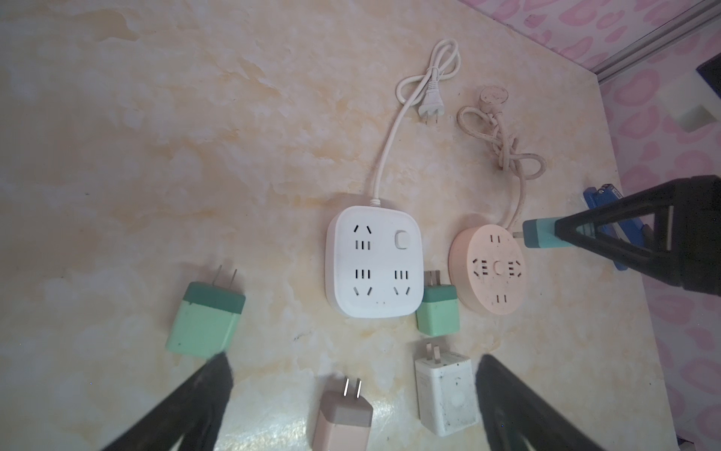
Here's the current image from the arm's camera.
| camera depth of the green plug at (205, 324) (centimeters) | 18 |
| the pink-brown plug at (343, 422) range from camera (centimeters) | 21 |
| farther one between the surface at (259, 415) and the surface at (560, 173) | surface at (560, 173) |
| the surface at (433, 136) depth (from camera) (centimeters) | 34 |
| distance camera to the surface at (128, 379) (centimeters) | 18 |
